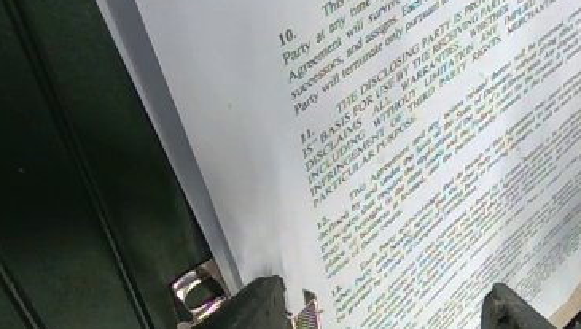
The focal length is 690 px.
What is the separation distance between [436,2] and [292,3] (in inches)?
1.91

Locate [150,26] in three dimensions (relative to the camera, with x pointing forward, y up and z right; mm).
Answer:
(124, 24, -24)

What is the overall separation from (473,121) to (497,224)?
0.217ft

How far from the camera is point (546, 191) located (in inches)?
11.05

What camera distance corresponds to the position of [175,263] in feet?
0.51

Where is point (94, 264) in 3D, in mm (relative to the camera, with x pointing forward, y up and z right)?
(140, -20, -38)

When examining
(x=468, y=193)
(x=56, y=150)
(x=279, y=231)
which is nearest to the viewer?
(x=56, y=150)

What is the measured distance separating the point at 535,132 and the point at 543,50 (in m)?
0.04

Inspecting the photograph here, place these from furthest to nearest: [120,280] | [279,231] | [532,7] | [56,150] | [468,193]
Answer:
[468,193], [532,7], [279,231], [120,280], [56,150]

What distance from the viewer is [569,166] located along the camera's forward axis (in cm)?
28.5

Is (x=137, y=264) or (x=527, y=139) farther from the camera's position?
(x=527, y=139)

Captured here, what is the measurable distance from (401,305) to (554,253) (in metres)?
0.13

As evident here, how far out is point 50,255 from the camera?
13.2cm

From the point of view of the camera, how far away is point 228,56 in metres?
0.14

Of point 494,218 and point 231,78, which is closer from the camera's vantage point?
point 231,78

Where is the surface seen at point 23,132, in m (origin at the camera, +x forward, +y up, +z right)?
(0.118, 0.005, -0.043)

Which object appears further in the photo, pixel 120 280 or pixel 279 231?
pixel 279 231

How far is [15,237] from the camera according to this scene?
0.13m

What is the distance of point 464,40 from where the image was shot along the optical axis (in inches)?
7.42

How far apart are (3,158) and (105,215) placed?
2.4 cm

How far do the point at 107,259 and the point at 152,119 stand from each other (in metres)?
0.03

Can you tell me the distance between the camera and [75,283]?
139 mm

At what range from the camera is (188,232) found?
15.3 cm
